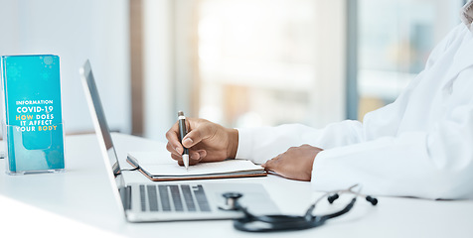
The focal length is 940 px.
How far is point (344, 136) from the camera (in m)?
2.25
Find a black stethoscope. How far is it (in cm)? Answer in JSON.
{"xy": [288, 220], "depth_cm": 154.5}
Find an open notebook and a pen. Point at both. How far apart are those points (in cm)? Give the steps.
Open notebook: at (197, 172), depth ~ 199.1 cm
Pen: at (182, 137), depth ~ 210.1 cm
Difference across the image ~ 8.1 cm
Depth difference = 210.1 - 199.1 = 11.0 cm
Distance = sqrt(difference across the image**2 + depth difference**2) = sqrt(8.1**2 + 11.0**2) = 13.7 cm
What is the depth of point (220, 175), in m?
1.98
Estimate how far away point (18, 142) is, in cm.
199.6
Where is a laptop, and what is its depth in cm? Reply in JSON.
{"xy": [166, 191], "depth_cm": 175.5}
